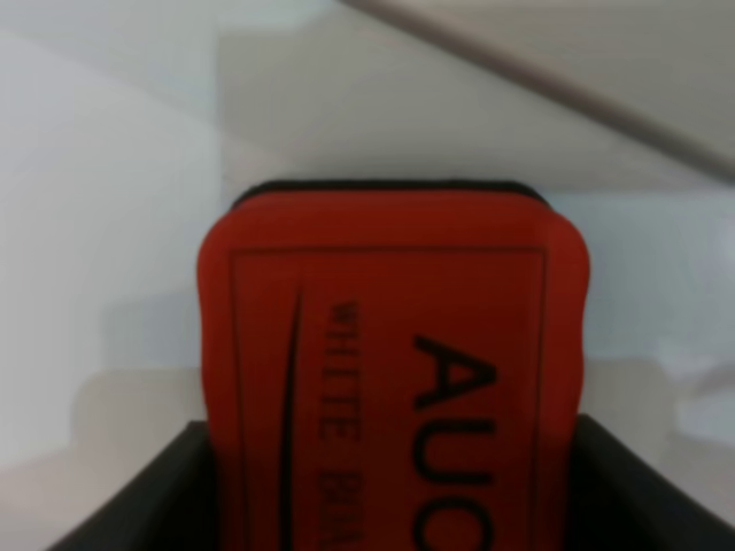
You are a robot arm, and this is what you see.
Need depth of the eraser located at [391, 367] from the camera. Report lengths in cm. about 10.7 centimetres
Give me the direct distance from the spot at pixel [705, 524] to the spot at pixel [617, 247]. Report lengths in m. about 0.046 metres
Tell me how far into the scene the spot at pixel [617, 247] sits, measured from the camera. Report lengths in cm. about 11.8 centimetres
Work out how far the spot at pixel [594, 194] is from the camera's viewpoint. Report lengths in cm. about 11.5 centimetres
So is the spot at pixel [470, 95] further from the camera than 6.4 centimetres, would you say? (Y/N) Y
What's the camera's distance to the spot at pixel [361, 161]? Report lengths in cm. about 11.1 centimetres
